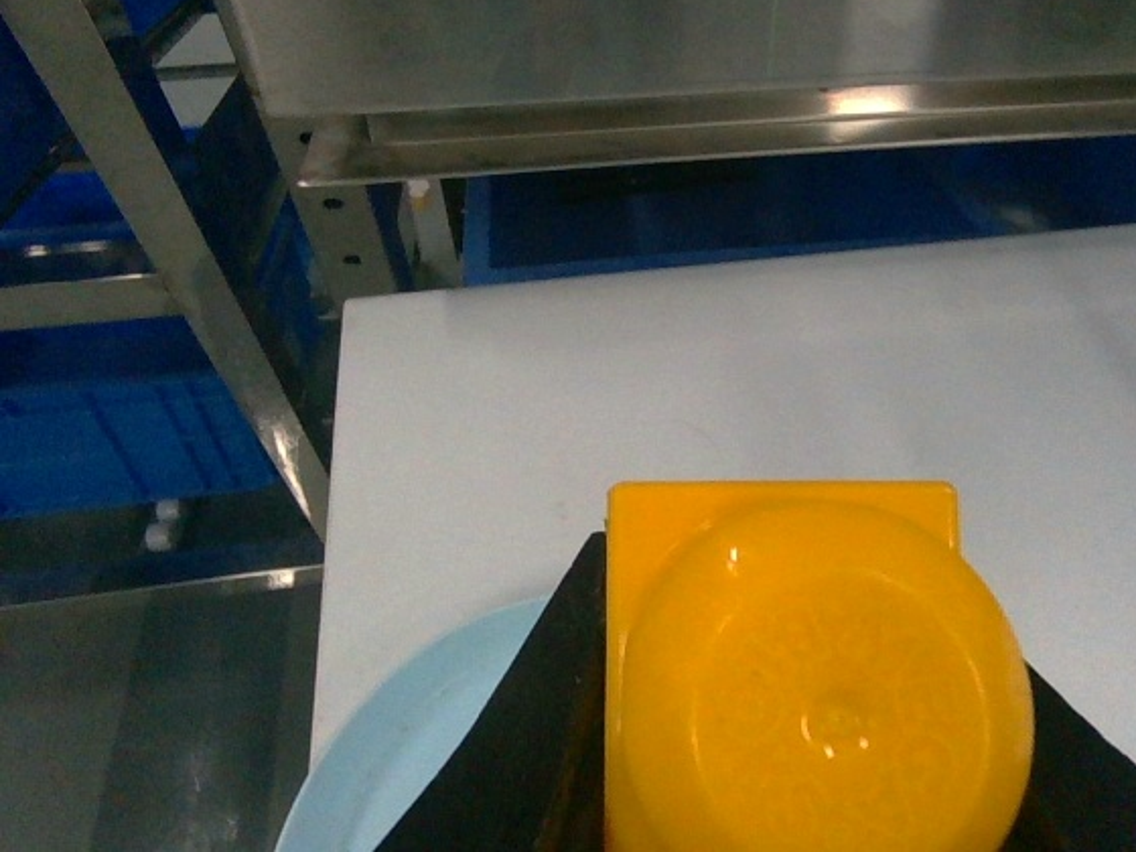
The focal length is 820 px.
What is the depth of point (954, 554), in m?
0.068
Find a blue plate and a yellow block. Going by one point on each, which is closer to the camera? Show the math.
Blue plate: at (394, 773), depth ≈ 27.0 cm
Yellow block: at (804, 660), depth ≈ 6.3 cm
Depths: 6.3 < 27.0
Closer: yellow block
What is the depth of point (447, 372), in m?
0.383
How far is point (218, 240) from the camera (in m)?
0.507
